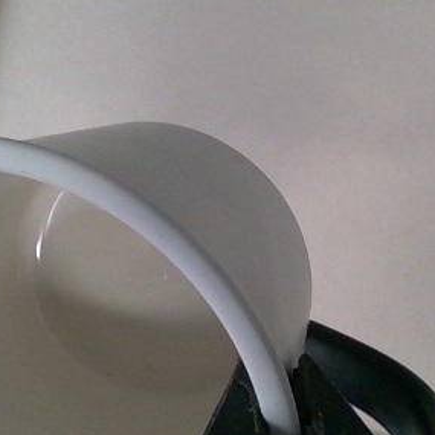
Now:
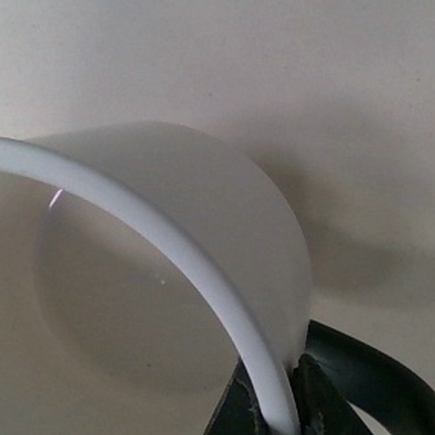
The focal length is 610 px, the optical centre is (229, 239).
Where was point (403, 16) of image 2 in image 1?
[358, 37]
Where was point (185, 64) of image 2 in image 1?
[235, 105]
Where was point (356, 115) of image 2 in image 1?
[349, 102]
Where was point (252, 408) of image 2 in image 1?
on the gripper
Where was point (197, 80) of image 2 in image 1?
[245, 112]
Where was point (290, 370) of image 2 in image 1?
on the gripper
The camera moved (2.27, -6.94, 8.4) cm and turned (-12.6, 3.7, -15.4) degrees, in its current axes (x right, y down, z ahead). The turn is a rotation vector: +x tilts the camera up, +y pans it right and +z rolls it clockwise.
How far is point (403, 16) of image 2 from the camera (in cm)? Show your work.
Match in image 1: (358, 37)
Lens distortion: small
Without the rotation = (358, 37) rotated by (12.6, -3.7, 15.4) degrees = (400, -78)
Parallax in y = -78 - 16 = -94 px
Pixels from centre = -78 - 239 = -317 px
Depth = (focal length · move down - pixels from centre · move ahead) / parallax = (610 · (-6.94) - (-317) · 8.4) / (-94) = (-4233.4 - (-2662.8)) / (-94) = -1570.6 / (-94) = 16.7 cm
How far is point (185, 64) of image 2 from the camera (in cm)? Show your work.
Match in image 1: (235, 105)
Lens distortion: small
Without the rotation = (235, 105) rotated by (12.6, -3.7, 15.4) degrees = (252, -42)
Parallax in y = -42 - 64 = -106 px
Pixels from centre = -42 - 239 = -281 px
Depth = (focal length · move down - pixels from centre · move ahead) / parallax = (610 · (-6.94) - (-281) · 8.4) / (-106) = (-4233.4 - (-2360.4)) / (-106) = -1873 / (-106) = 17.7 cm
